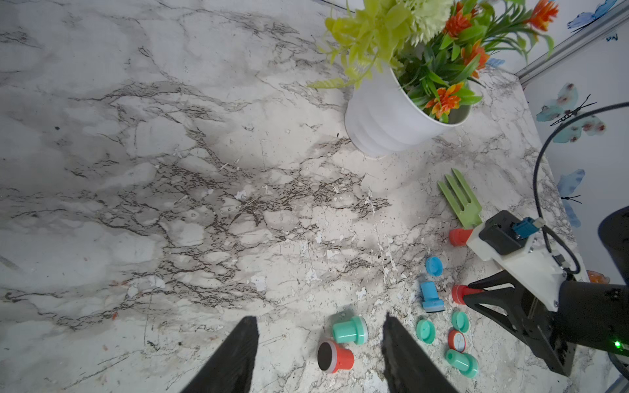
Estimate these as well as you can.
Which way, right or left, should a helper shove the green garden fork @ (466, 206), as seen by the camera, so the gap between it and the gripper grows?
right
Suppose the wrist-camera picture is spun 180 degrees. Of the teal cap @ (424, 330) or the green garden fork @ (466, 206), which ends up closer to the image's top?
the teal cap
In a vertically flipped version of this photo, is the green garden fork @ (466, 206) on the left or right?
right
